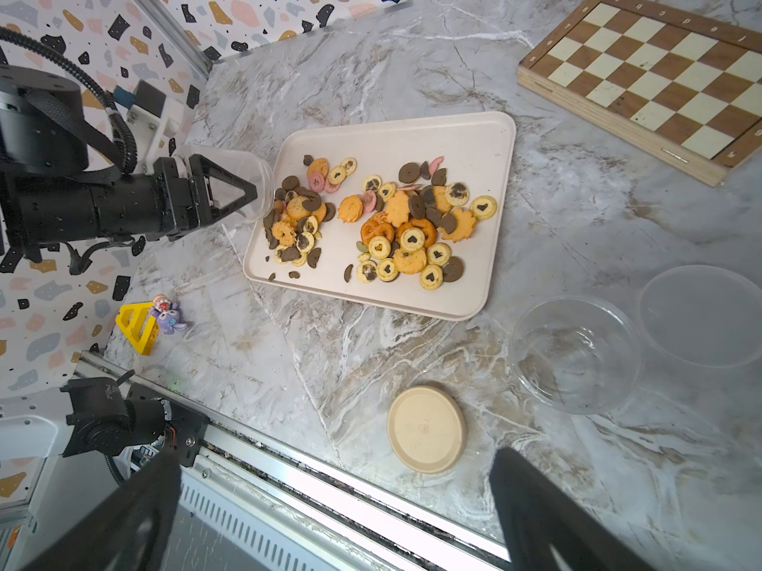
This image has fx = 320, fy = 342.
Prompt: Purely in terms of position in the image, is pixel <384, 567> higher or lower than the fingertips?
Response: Lower

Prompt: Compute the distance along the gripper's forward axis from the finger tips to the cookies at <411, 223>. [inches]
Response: 13.7 inches

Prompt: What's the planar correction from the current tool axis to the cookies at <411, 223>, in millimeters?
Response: Right: 95 millimeters and down: 34 millimeters

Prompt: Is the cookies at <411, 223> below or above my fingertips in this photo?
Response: Above

